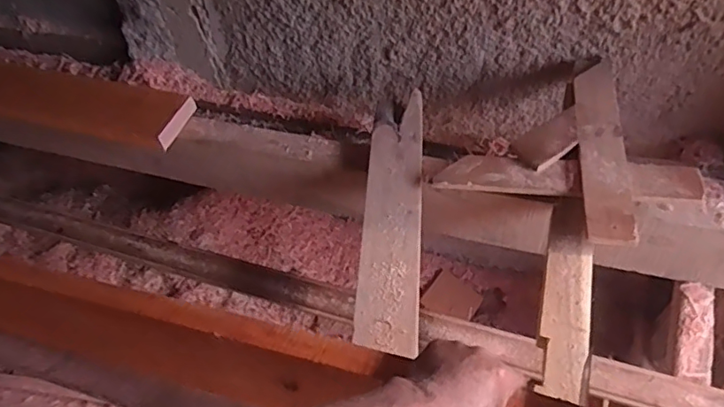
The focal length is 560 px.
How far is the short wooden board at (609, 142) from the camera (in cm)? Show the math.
Opposite edges: (591, 67), (615, 245)
True size ~ 26.8 cm
Apparent size = sqrt((615 - 591)**2 + (245 - 67)**2) = 180 px
Distance from the camera = focal length * true size / apparent size = 560 * 26.8 / 180 = 83.4 cm
